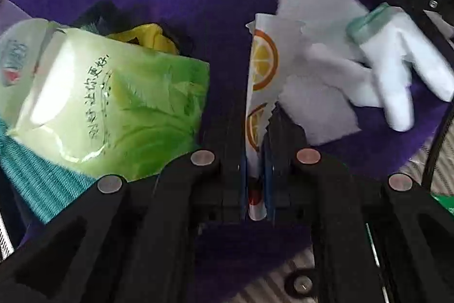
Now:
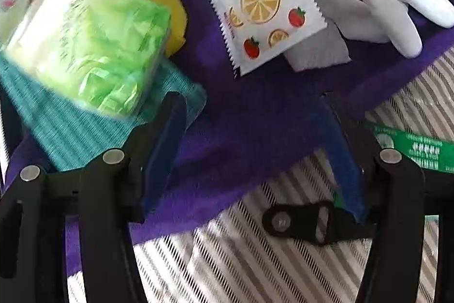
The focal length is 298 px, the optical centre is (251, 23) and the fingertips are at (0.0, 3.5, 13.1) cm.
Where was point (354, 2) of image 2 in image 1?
[362, 69]
